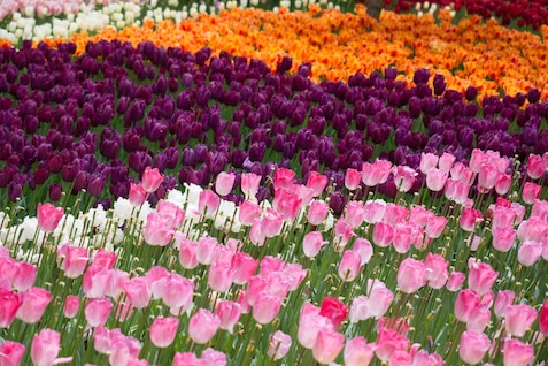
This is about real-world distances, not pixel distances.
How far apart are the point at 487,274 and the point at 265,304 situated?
2.89 feet

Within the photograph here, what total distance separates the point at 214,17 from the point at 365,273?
7.79 m

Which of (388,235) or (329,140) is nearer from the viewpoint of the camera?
(388,235)

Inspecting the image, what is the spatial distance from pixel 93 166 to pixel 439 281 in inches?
87.2

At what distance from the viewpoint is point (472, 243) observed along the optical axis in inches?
174

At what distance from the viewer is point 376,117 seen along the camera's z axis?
21.7 ft

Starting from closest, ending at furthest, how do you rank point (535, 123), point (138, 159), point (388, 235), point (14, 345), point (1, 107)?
point (14, 345), point (388, 235), point (138, 159), point (1, 107), point (535, 123)

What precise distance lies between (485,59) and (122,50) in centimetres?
408

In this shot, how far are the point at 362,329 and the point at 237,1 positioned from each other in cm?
1046

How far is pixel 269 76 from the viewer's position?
24.9 ft

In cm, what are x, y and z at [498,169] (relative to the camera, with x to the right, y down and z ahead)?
(110, -6, 478)

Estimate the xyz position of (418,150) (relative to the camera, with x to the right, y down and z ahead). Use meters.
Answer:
(0.93, -0.21, 6.26)

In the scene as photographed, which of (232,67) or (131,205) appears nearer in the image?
(131,205)

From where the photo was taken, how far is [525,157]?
21.4 ft

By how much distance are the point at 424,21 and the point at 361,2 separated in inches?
62.3

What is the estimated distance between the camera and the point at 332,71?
318 inches

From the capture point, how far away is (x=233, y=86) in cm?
696

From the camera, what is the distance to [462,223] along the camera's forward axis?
159 inches

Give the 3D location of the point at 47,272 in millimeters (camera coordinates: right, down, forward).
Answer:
(-831, 327, 3520)

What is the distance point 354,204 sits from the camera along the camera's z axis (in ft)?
12.2

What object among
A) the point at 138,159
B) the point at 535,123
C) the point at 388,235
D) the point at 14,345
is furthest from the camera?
the point at 535,123

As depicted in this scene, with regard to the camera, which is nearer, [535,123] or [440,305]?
[440,305]

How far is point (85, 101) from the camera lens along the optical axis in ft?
20.7
